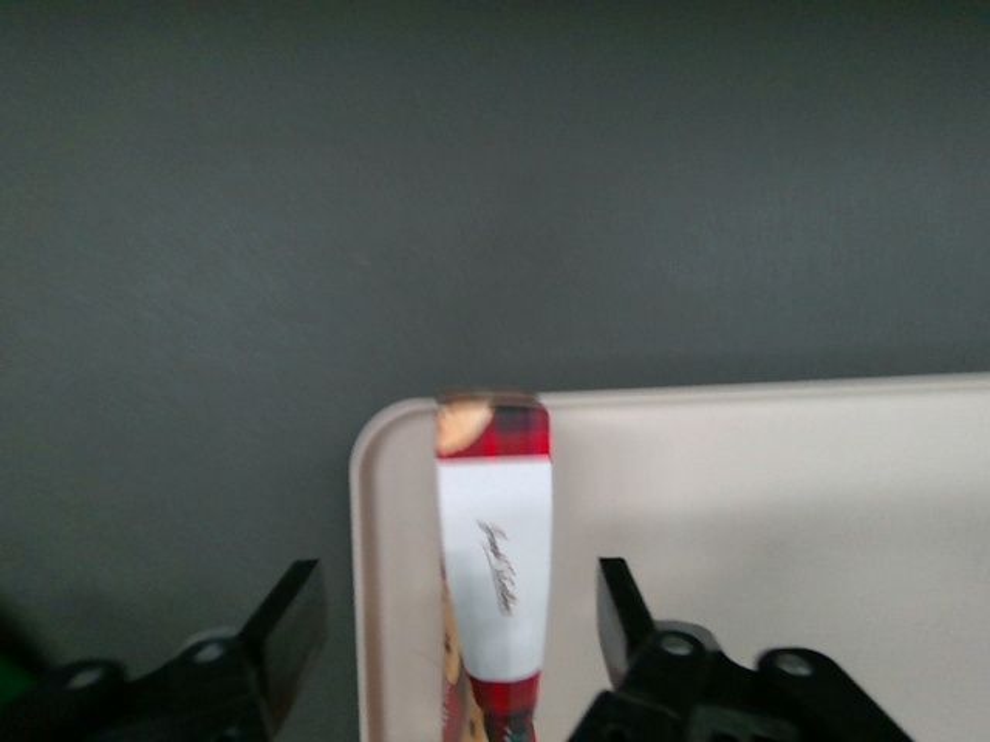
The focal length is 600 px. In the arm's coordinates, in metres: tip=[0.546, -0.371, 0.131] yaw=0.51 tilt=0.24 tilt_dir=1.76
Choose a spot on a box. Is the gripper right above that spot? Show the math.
Box: pixel (492, 580)
Going straight down, the gripper lands at: (454, 553)
Offset right in the picture ≈ 0.011 m
Offset up in the picture ≈ -0.009 m
Picture right, in the arm's axes = (cos(yaw), sin(yaw)) = (cos(0.51), sin(0.51)) = (0.873, 0.488)
Picture up, in the arm's axes = (-sin(yaw), cos(yaw)) = (-0.488, 0.873)
Move = offset right · picture right + offset up · picture up = 0.011 · (0.873, 0.488) + (-0.009) · (-0.488, 0.873) = (0.014, -0.002) m
Target = tip + move = (0.546, -0.371) + (0.014, -0.002) = (0.560, -0.373) m
Distance to move = √(0.014² + (-0.002)²) = 0.014 m
Lined up (within 0.02 m)? 0.014 < 0.02, so yes
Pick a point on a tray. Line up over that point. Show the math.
Tray: pixel (774, 558)
Going straight down, the gripper lands at: (454, 553)
Offset right in the picture ≈ 0.158 m
Offset up in the picture ≈ -0.030 m
Picture right, in the arm's axes = (cos(yaw), sin(yaw)) = (cos(0.51), sin(0.51)) = (0.873, 0.488)
Picture up, in the arm's axes = (-sin(yaw), cos(yaw)) = (-0.488, 0.873)
Move = offset right · picture right + offset up · picture up = 0.158 · (0.873, 0.488) + (-0.030) · (-0.488, 0.873) = (0.153, 0.051) m
Target = tip + move = (0.546, -0.371) + (0.153, 0.051) = (0.699, -0.320) m
Distance to move = √(0.153² + 0.051²) = 0.161 m
Lined up already (within 0.02 m)? 0.161 ≥ 0.02, so no
